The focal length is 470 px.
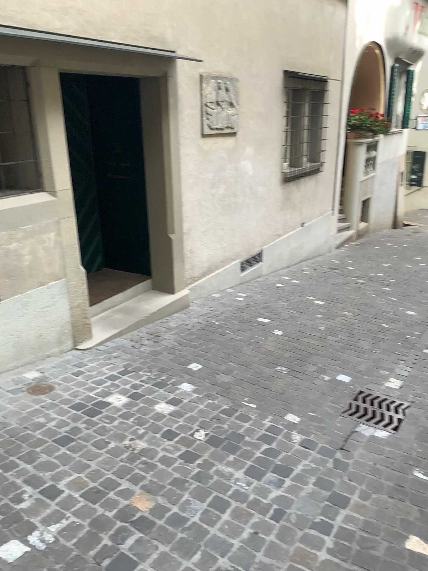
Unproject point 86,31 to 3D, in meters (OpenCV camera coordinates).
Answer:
(-0.94, -1.85, 3.53)

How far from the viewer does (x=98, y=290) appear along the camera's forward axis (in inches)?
191

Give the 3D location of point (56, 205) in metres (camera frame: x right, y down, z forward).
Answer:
(-1.16, -0.54, 3.48)

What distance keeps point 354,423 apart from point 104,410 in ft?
5.21

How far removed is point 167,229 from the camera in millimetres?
4844

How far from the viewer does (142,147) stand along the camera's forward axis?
15.8 ft

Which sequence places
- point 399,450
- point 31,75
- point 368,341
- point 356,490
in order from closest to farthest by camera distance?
point 356,490 < point 399,450 < point 31,75 < point 368,341

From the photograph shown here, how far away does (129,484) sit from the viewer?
2.29 meters

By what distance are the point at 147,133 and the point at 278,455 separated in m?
3.35

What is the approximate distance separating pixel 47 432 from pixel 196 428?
849 millimetres

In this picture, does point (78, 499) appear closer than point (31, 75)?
Yes

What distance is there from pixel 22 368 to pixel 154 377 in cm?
96

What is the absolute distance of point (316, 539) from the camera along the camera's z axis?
6.70 ft

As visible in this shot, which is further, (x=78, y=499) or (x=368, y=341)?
(x=368, y=341)

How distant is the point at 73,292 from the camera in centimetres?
377

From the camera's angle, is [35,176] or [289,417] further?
[35,176]

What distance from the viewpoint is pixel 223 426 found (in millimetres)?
2883

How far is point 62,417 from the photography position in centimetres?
283

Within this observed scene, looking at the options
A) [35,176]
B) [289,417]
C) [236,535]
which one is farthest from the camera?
[35,176]

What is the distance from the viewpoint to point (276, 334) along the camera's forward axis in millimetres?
4512

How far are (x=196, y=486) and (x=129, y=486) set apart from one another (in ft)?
1.06

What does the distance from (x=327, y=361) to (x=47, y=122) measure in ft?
9.44

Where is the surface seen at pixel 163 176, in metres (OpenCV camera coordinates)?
(-0.50, -1.02, 4.68)
